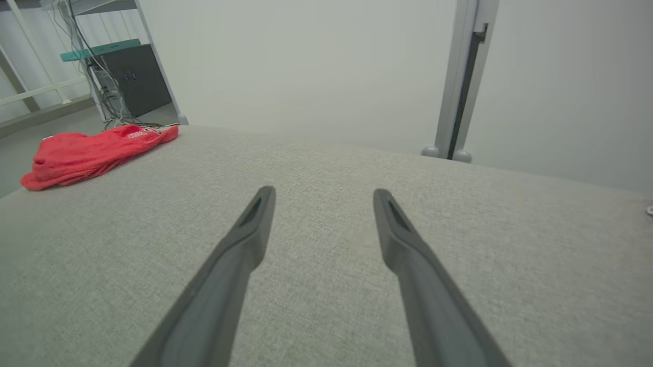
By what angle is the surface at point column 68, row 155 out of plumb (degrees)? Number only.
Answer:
78
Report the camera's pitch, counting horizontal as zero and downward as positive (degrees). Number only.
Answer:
35
